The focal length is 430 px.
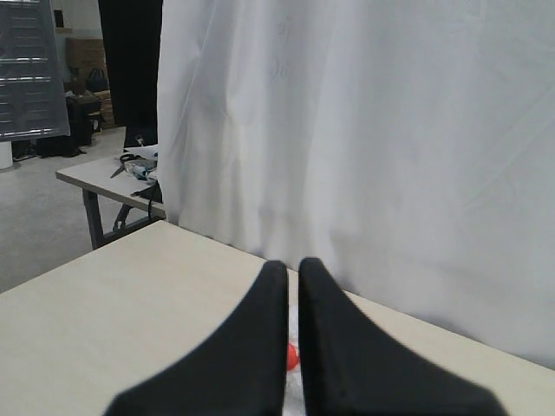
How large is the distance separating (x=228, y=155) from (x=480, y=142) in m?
0.483

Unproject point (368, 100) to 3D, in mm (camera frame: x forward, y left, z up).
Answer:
(718, -155, 152)

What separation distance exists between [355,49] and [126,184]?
0.859 m

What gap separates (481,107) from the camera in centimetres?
63.4

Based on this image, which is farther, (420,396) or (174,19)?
(174,19)

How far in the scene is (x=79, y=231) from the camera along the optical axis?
2585mm

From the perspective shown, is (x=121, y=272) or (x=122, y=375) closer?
(x=122, y=375)

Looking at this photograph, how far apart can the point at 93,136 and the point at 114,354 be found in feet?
13.324

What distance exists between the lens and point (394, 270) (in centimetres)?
78.4

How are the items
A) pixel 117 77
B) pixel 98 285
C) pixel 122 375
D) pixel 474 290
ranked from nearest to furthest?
1. pixel 122 375
2. pixel 474 290
3. pixel 98 285
4. pixel 117 77

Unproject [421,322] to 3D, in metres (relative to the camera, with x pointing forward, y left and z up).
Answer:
(0.774, -0.261, -0.238)

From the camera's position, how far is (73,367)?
63.8cm

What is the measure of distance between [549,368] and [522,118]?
407mm

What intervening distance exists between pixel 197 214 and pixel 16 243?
1.927 m

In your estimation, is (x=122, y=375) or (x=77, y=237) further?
(x=77, y=237)

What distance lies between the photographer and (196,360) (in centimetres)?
6.8

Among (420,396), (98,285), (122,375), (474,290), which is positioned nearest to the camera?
(420,396)

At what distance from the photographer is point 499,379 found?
0.662 meters

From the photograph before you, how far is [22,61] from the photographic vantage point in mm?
912

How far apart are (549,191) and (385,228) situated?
0.835 feet

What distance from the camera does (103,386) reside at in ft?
1.993

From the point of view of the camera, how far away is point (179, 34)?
2.869 ft

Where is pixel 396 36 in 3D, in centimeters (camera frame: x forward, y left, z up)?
(67.0, -18.7, 24.0)
